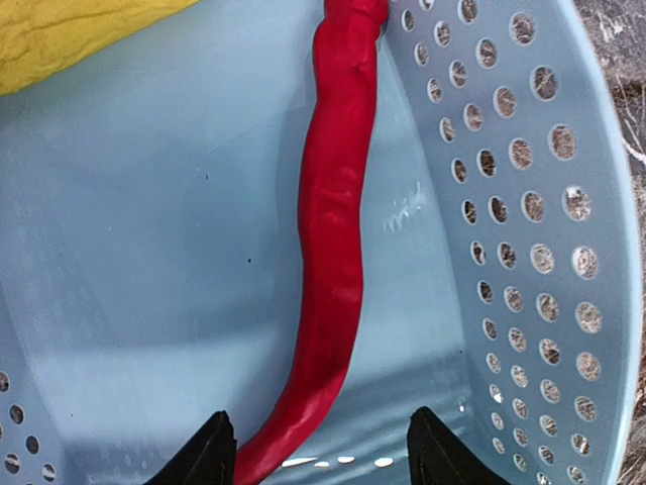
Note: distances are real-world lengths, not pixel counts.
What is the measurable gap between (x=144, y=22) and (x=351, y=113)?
8.8cm

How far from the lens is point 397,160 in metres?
0.129

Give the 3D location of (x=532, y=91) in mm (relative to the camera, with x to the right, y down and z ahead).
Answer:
(54, -38, 68)

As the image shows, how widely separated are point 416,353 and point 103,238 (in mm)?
132

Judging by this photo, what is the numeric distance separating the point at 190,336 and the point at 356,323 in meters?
0.062

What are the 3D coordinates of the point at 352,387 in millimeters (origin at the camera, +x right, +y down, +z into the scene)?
(15, 57, 130)

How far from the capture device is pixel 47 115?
0.355 feet

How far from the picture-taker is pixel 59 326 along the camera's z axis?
0.371 ft

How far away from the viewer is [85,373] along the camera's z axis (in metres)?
0.115

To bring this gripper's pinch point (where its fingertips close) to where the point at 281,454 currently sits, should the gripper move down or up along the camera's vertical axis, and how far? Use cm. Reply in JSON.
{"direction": "down", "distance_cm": 2.4}

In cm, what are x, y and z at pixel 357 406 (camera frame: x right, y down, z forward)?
(1.8, 6.7, 13.1)

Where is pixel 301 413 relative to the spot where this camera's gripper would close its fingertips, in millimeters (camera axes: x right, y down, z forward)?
(-7, 6, 20)

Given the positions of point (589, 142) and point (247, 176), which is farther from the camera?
point (247, 176)

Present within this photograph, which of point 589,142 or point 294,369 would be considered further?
point 294,369

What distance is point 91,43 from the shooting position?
9.7cm

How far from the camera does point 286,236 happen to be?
0.406 feet

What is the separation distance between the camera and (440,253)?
133 millimetres

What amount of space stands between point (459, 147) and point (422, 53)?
38 mm

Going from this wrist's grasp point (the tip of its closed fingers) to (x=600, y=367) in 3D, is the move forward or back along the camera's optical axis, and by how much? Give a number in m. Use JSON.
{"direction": "back", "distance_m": 0.027}

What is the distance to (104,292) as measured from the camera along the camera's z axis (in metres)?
0.116

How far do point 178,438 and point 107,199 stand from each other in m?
0.100

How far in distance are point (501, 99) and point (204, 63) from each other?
0.345 ft

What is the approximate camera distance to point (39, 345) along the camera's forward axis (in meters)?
0.112

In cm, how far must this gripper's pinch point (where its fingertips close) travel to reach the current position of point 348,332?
3.4

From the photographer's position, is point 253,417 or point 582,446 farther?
point 253,417
